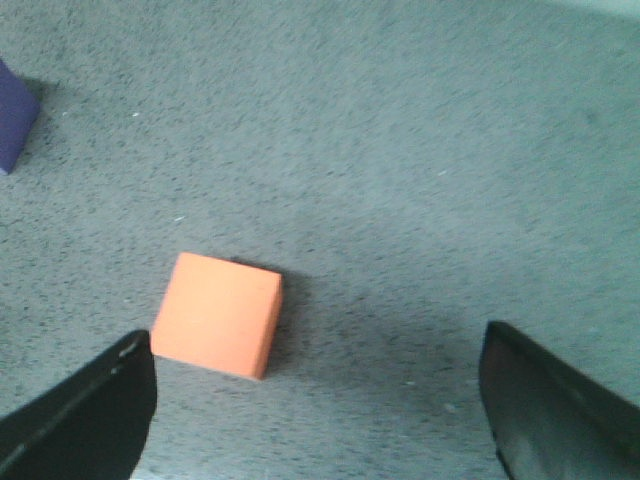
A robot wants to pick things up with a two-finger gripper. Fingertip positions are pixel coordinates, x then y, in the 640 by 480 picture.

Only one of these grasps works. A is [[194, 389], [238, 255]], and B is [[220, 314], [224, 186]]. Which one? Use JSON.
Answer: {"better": "A", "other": "finger_hits_object"}

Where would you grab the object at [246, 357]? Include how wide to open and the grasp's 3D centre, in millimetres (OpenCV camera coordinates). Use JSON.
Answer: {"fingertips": [[157, 304], [287, 335]], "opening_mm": 84, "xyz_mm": [-59, 57, 308]}

